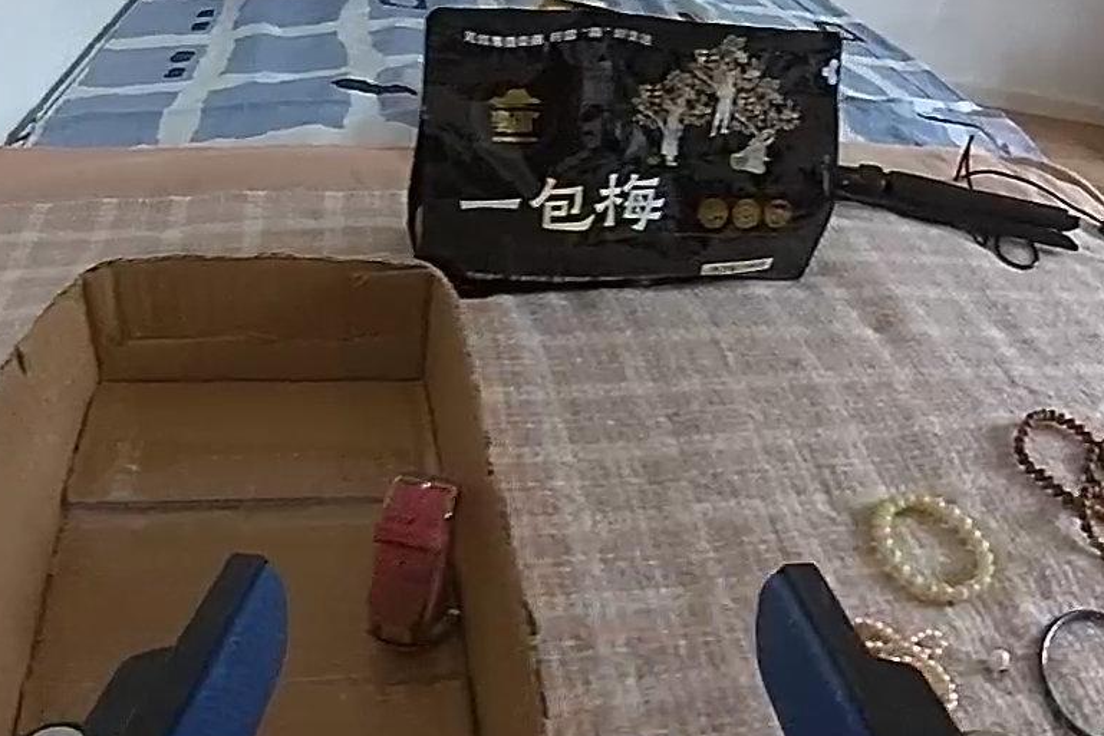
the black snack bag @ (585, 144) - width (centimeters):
14.4
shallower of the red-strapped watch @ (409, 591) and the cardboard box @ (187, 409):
red-strapped watch
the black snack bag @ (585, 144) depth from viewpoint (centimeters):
44.6
